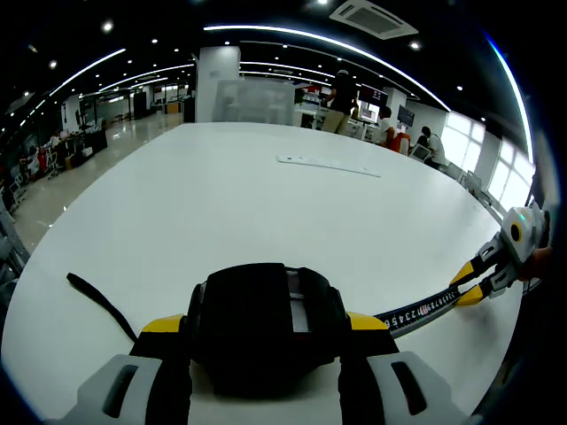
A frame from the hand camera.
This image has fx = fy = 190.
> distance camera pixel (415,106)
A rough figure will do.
Estimated at 4026 mm.
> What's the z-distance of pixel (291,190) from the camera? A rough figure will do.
The depth is 300 mm.
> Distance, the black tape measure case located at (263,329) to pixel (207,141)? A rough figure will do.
557 mm
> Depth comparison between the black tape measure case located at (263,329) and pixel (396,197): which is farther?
pixel (396,197)
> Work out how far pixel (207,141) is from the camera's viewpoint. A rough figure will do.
Pixel (207,141) sits about 497 mm away.
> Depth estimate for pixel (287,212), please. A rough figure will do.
It's roughly 252 mm from the lens.
